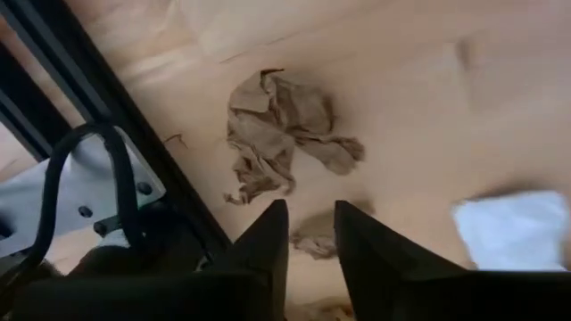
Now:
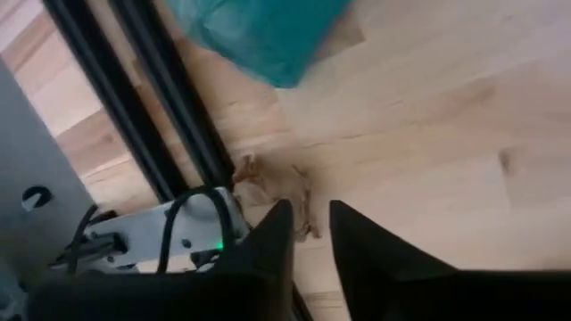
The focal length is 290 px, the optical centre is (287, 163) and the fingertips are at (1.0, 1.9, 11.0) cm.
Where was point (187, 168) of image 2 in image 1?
[70, 112]
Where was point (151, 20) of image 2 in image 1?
out of view
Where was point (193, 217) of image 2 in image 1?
[89, 171]
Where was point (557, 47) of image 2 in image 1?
out of view
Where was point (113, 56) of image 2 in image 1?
out of view
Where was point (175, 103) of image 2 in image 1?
[24, 15]
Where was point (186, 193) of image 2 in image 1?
[67, 137]
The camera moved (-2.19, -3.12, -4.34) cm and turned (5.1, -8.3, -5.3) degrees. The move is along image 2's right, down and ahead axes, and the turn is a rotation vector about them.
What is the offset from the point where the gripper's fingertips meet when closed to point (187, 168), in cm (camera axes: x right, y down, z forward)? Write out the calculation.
In image 1: (70, 112)
Lens distortion: small
Without the rotation = (70, 112) rotated by (-5.1, 8.3, 5.3) degrees = (136, 126)
Disparity in x = 136 - 187 = -51 px
Pixels from centre = 136 - 287 = -151 px
Depth = (focal length · move right - pixels from centre · move ahead) / disparity = (290 · (-2.19) - (-151) · (-4.34)) / (-51) = (-635.1 - 655.34) / (-51) = -1290.44 / (-51) = 25.3 cm
Right of the camera = (x - centre x) · depth / focal length = (187 - 287) · 25.3 / 290 = -8.7 cm
Down from the camera = (y - centre y) · depth / focal length = (168 - 163) · 25.3 / 290 = 0.4 cm
From the fingertips = (right, down, depth) - fingertips = (-8.7, 0.4, 25.3) - (1.0, 1.9, 11.0) = (-9.7, -1.5, 14.3) cm
If I closed now, would that point be between the fingertips? no
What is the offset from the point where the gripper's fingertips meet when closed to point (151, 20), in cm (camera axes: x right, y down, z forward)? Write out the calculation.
In image 1: out of view, so can't triangulate
Depth by eye ≈ 19.9 cm
Right of the camera ≈ -9.5 cm
Down from the camera ≈ -9.9 cm
From the fingertips = (right, down, depth) - fingertips = (-9.5, -9.9, 19.9) - (1.0, 1.9, 11.0) = (-10.5, -11.8, 8.9) cm
If I closed now, would that point be between the fingertips? no
